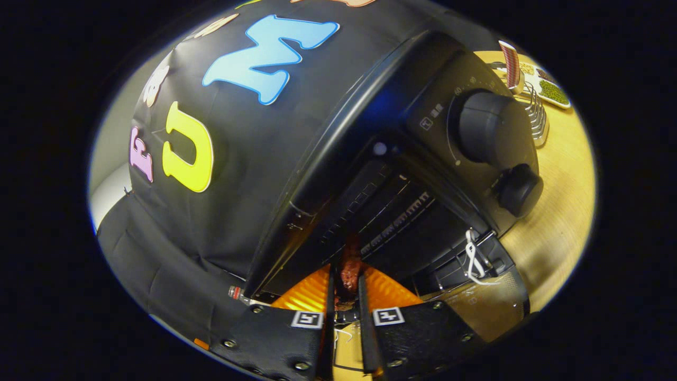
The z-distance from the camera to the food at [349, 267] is 117 millimeters.
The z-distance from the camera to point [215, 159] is 410 millimeters.
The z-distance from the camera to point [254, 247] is 599 millimeters.
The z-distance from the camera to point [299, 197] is 66 millimeters.
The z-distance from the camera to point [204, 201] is 495 millimeters.
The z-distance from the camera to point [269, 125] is 371 millimeters.
